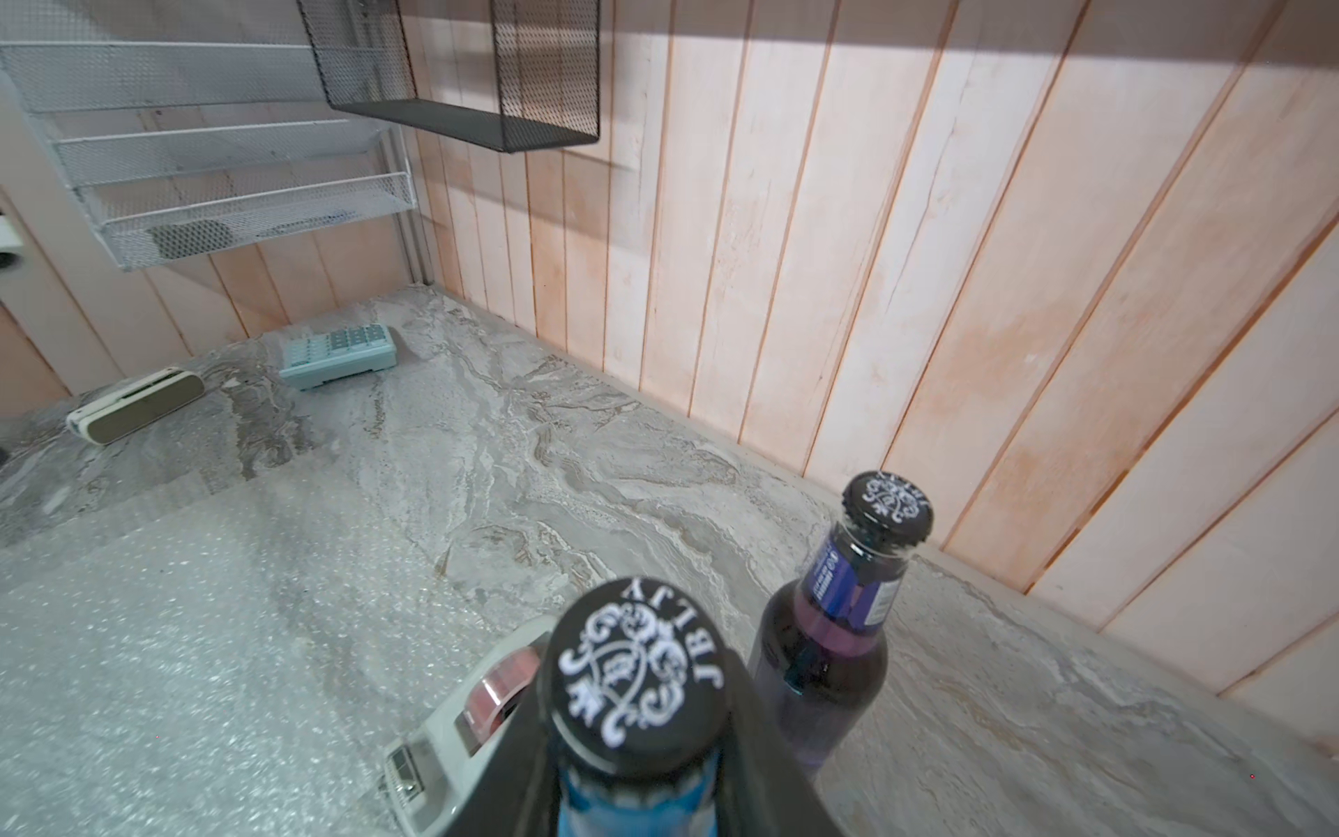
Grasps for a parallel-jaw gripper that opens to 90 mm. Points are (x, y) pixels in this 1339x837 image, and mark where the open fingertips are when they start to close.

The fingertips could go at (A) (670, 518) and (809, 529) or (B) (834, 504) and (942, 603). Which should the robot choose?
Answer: B

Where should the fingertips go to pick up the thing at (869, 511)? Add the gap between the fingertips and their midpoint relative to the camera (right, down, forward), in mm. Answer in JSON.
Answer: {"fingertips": [[794, 569], [936, 573]], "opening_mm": 53, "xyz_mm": [83, 55, 174]}

